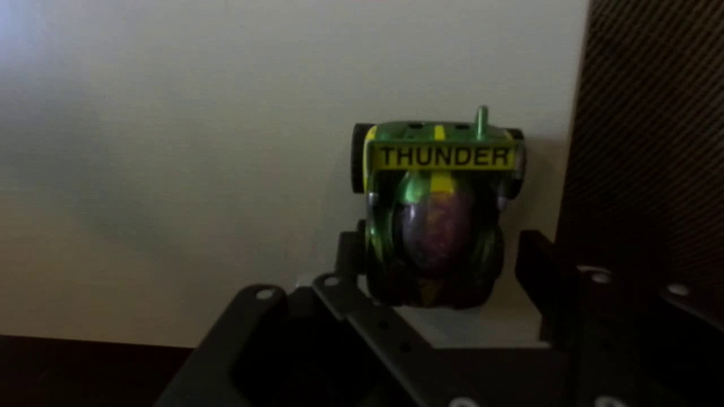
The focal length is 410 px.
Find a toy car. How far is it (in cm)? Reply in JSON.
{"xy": [438, 170], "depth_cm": 13.3}
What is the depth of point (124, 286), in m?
0.213
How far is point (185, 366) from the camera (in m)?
0.088
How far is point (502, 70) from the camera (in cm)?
16.6
